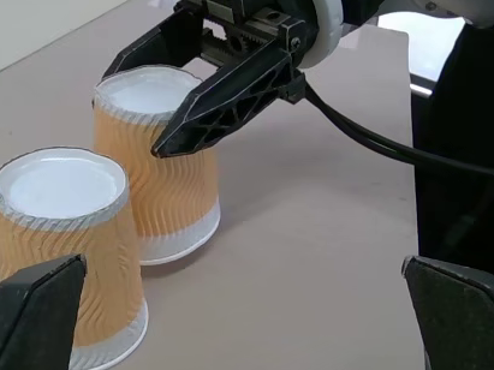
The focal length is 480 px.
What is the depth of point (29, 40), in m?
0.521
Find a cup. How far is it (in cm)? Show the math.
Pixel: (176, 207)
Edges: (137, 69), (177, 258)
Size in pixels = √((177 - 137)² + (258 - 69)²) = 193 px
Physical size ≈ 10.5 cm
Distance from the camera = focal length × physical size / size in pixels = 480 × 10.5 / 193 = 26.1 cm
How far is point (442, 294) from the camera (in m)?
0.088
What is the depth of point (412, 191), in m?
0.365
